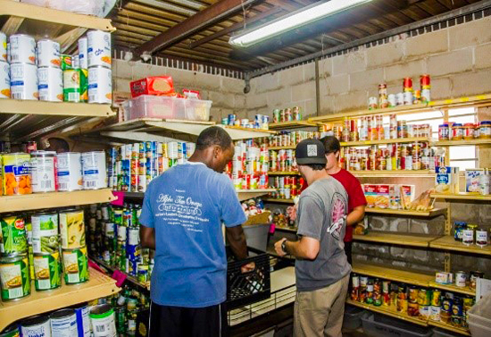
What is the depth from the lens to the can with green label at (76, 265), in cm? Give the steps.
Edge pixels: (75, 248), (75, 284)
Real span across the view ≈ 17.5 cm
Apparent span = 284 - 248 = 36 px
Focal length ≈ 360 px
Depth = focal length * real span / apparent span = 360 * 17.5 / 36 = 175.0 cm
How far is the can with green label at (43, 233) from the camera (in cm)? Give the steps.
Edge pixels: (45, 213), (45, 254)
Real span across the view ≈ 18.6 cm
Apparent span = 254 - 213 = 41 px
Depth = focal length * real span / apparent span = 360 * 18.6 / 41 = 163.3 cm
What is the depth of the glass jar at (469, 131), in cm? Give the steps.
Edge pixels: (469, 122), (469, 139)
Real span across the view ≈ 17.1 cm
Apparent span = 139 - 122 = 17 px
Depth = focal length * real span / apparent span = 360 * 17.1 / 17 = 362.1 cm
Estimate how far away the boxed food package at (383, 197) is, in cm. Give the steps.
Edge pixels: (384, 184), (382, 208)
Real span across the view ≈ 29.0 cm
Apparent span = sqrt((384 - 382)^2 + (208 - 184)^2) = 24 px
Depth = focal length * real span / apparent span = 360 * 29.0 / 24 = 435.0 cm
